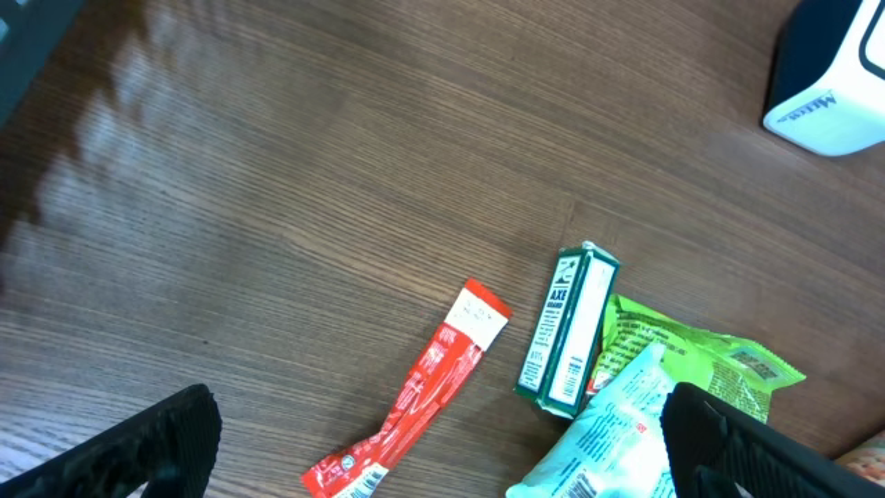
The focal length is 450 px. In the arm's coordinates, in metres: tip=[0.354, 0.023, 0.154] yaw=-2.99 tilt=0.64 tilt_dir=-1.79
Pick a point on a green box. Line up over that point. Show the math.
Green box: pixel (557, 367)
Spot straight below the gripper: (364, 347)
Error right in the picture ≈ 0.104 m
Error up in the picture ≈ -0.010 m
Picture right, in the arm's axes = (cos(yaw), sin(yaw)) = (cos(-2.99), sin(-2.99)) = (-0.989, -0.151)
Picture up, in the arm's axes = (-sin(yaw), cos(yaw)) = (0.151, -0.989)
Move = error right · picture right + error up · picture up = 0.104 · (-0.989, -0.151) + (-0.010) · (0.151, -0.989) = (-0.104, -0.006) m
Target = tip + move = (0.354, 0.023) + (-0.104, -0.006) = (0.250, 0.017) m
Length of the move = √((-0.104)² + (-0.006)²) = 0.104 m
Lined up before the move (within 0.02 m)? 0.104 ≥ 0.02, so no
